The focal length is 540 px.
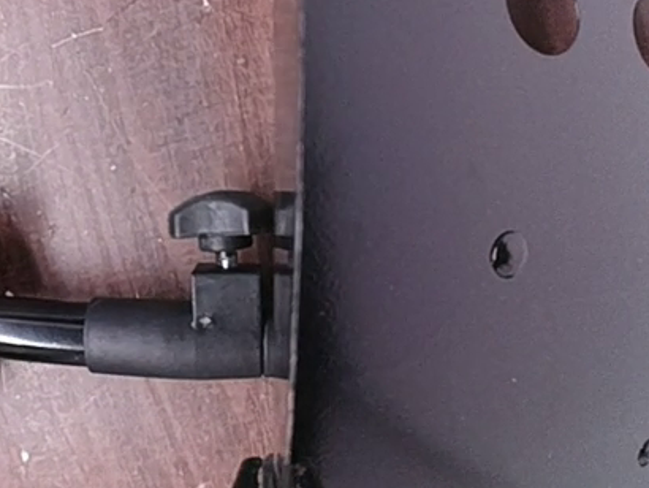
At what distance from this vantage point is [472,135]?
11.2 cm

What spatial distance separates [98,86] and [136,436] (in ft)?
0.386

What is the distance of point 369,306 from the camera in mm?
109

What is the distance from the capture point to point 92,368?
0.424ft

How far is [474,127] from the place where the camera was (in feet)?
0.366

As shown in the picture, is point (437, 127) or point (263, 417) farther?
point (263, 417)

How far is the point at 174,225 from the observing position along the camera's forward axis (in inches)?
5.28

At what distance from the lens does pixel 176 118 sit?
159mm

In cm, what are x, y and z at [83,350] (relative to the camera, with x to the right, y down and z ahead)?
(-6.2, 2.9, 12.9)

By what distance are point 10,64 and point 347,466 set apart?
158mm

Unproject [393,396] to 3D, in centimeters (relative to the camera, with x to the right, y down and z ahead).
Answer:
(1.5, 3.3, 11.3)

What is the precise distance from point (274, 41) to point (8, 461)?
177mm

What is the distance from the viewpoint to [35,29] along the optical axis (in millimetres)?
149

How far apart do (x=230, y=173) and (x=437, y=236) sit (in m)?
0.076

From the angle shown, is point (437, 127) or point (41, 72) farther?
point (41, 72)

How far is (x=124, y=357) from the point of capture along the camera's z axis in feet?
0.419

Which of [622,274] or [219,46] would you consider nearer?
[622,274]

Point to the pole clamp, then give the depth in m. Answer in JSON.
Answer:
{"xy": [216, 290], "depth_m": 0.131}
